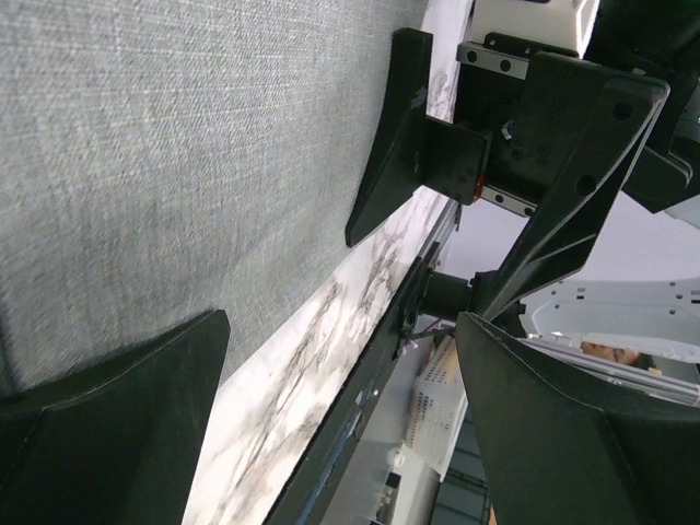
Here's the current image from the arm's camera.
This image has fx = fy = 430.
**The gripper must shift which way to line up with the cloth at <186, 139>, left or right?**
left

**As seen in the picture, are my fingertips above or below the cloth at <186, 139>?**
below

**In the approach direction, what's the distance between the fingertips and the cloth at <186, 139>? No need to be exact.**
21mm

